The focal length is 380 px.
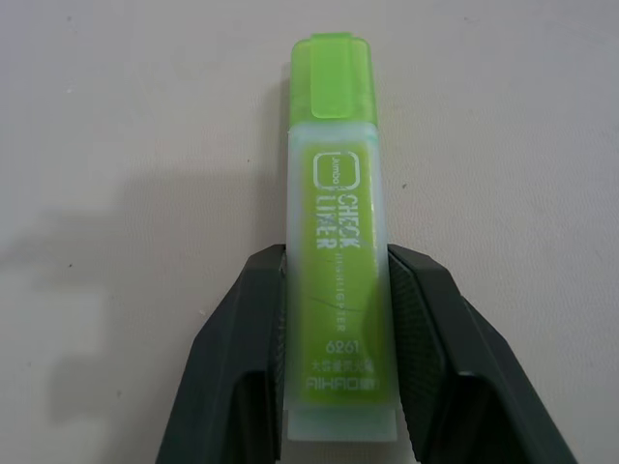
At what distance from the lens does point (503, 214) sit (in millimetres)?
111

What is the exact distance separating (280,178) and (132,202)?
1.85 inches

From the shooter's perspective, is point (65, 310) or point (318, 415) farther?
point (65, 310)

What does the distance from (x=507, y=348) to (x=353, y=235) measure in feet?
0.13

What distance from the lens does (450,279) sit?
0.239 ft

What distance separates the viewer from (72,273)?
11.0 centimetres

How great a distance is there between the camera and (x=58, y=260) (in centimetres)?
11.2

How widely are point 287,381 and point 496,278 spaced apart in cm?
6.3

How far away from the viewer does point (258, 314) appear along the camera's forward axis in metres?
0.07

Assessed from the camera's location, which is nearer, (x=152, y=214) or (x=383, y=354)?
(x=383, y=354)

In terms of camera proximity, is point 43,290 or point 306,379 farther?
point 43,290

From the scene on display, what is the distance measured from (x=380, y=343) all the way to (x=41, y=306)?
0.10m

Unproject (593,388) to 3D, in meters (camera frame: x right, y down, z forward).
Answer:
(0.070, 0.038, 0.092)

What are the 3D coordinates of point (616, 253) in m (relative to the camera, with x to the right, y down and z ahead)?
(0.086, 0.006, 0.105)

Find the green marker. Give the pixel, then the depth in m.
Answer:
[338, 252], 0.088 m

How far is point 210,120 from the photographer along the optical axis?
0.12 meters

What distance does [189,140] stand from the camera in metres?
0.12

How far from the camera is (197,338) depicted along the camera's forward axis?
66 millimetres
